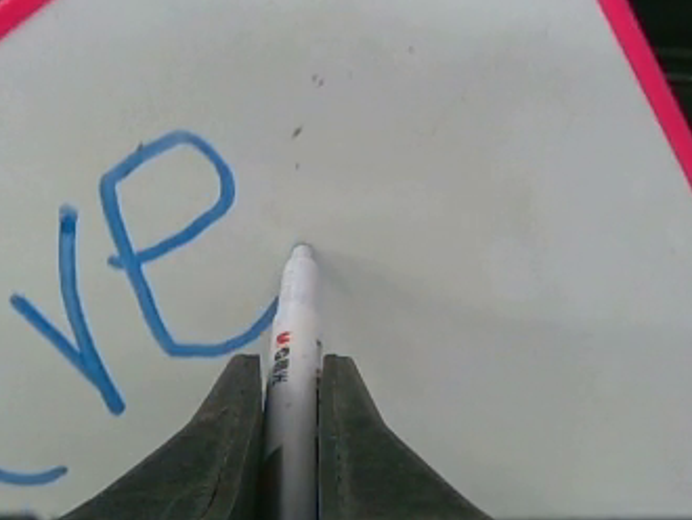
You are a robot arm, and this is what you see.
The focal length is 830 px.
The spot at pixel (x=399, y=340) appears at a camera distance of eight inches.
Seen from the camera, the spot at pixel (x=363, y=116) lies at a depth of seven inches.
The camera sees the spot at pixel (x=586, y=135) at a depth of seven inches.
